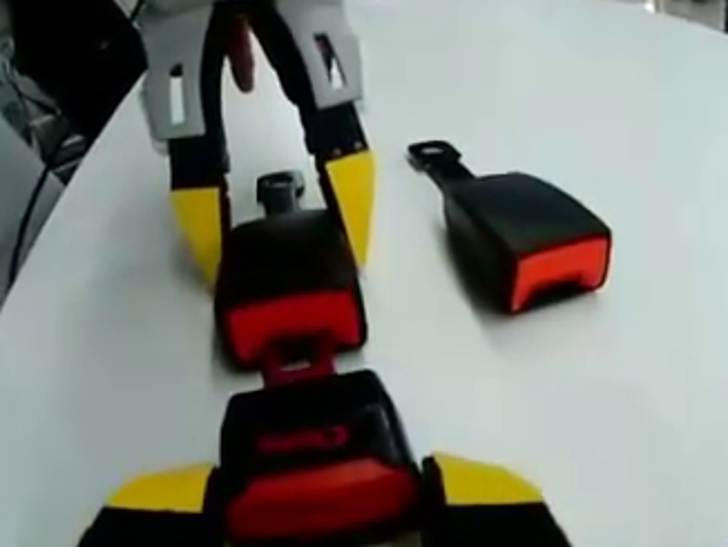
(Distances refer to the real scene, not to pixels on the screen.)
point column 179, row 30 ↔ point column 121, row 284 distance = 4.9 inches
point column 501, row 81 ↔ point column 508, row 32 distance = 10.8 inches
point column 255, row 306 ↔ point column 655, row 16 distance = 43.9 inches
